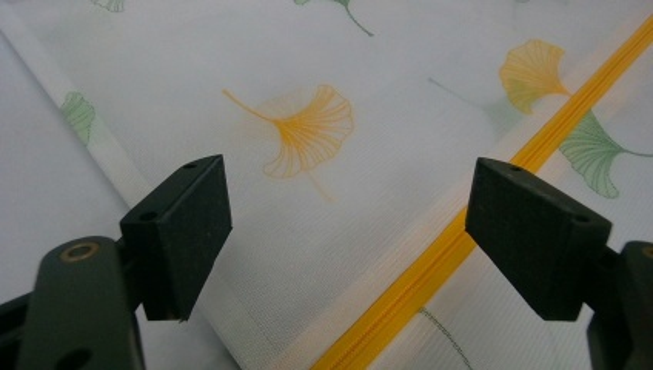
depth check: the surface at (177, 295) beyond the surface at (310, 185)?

no

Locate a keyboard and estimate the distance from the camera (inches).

I'd need a view that shows the keyboard, and this one doesn't.

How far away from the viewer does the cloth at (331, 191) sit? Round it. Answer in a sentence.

The cloth at (331, 191) has a depth from the camera of 5 inches.

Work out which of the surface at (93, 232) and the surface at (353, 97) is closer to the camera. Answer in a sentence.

Comparing the surface at (93, 232) with the surface at (353, 97), the nearer to the camera is the surface at (93, 232).

